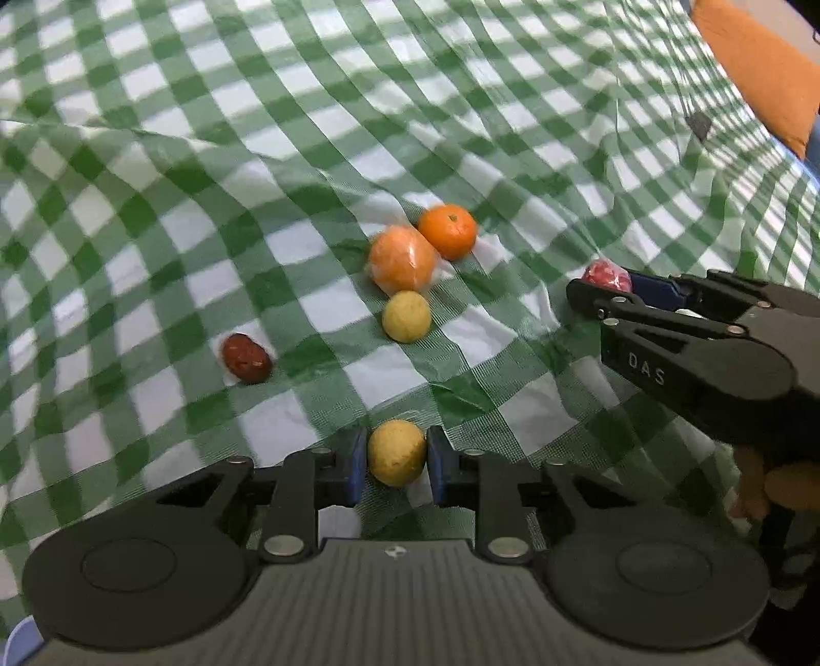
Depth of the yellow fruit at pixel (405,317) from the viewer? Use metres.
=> Roughly 0.194m from the viewpoint.
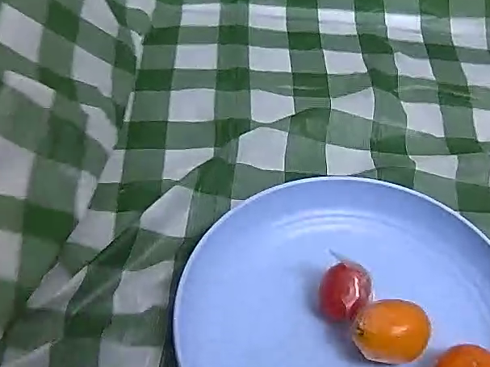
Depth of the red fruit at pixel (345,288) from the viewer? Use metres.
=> Roughly 0.316m from the viewpoint.
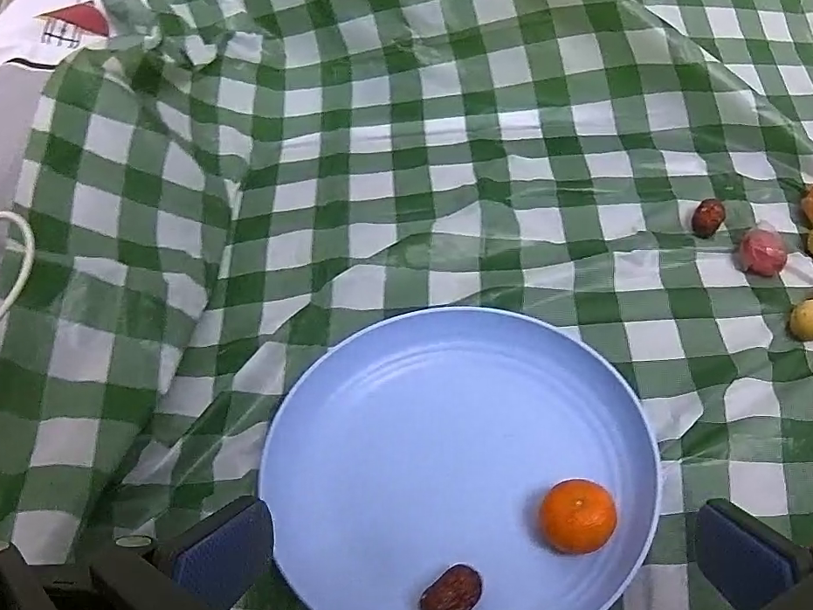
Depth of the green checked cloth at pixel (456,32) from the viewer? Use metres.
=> Roughly 0.501m from the viewpoint.
